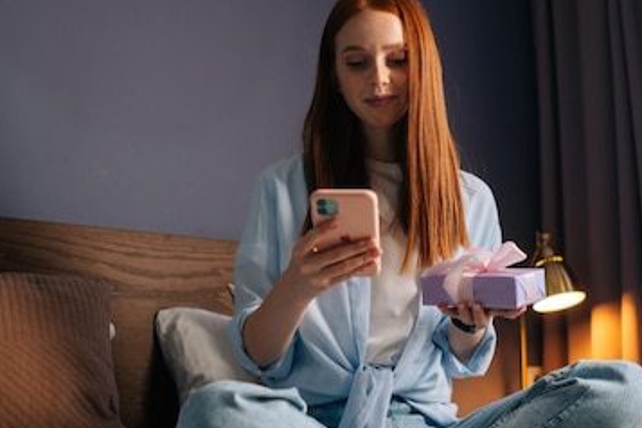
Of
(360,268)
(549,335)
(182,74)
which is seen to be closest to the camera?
(360,268)

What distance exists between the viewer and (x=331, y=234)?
138cm

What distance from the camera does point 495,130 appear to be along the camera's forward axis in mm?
3262

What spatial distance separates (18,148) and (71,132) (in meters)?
0.13

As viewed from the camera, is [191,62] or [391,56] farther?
[191,62]

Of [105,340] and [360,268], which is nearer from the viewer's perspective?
[360,268]

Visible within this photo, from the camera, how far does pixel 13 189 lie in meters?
2.25

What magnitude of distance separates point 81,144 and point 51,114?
10 centimetres

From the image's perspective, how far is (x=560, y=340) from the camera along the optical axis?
3.08 m

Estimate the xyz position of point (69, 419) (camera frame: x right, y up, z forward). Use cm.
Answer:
(-42, -35, 169)

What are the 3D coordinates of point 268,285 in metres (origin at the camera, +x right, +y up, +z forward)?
(-0.09, -0.12, 1.67)

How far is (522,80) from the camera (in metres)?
3.36

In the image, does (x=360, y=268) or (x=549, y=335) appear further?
(x=549, y=335)

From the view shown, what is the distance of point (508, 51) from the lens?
3.35 metres

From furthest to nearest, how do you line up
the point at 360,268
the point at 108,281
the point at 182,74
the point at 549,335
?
1. the point at 549,335
2. the point at 182,74
3. the point at 108,281
4. the point at 360,268

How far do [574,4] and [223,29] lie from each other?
123 centimetres

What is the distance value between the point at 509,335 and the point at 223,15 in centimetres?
132

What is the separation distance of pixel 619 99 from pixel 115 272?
1591mm

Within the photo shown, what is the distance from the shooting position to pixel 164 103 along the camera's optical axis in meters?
2.50

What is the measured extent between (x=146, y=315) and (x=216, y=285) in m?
0.23

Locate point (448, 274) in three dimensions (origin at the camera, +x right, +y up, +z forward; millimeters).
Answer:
(194, -92, 1505)

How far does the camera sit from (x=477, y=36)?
3.28 metres

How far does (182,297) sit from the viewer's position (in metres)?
2.33
